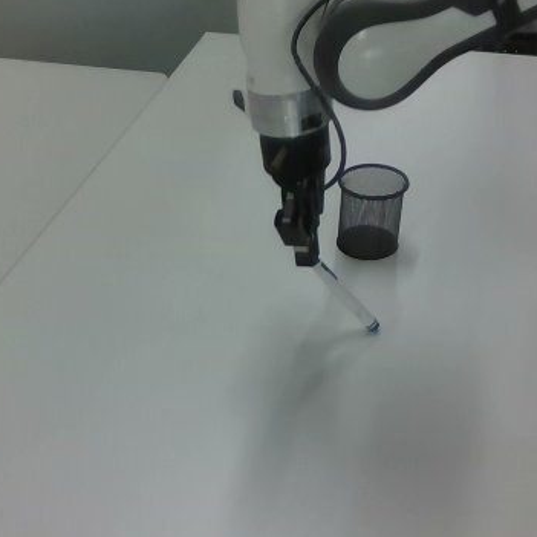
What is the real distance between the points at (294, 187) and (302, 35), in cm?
16.8
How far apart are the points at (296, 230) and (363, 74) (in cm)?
22.7
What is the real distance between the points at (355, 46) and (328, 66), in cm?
3.4
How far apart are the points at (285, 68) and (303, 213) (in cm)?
17.7
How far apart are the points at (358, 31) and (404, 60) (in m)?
0.047
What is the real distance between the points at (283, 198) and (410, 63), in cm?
23.4
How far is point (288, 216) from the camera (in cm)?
99.8
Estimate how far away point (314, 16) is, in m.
0.897
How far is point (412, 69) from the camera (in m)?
0.813
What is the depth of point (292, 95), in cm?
93.1
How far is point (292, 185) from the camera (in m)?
0.997
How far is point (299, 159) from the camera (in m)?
0.979
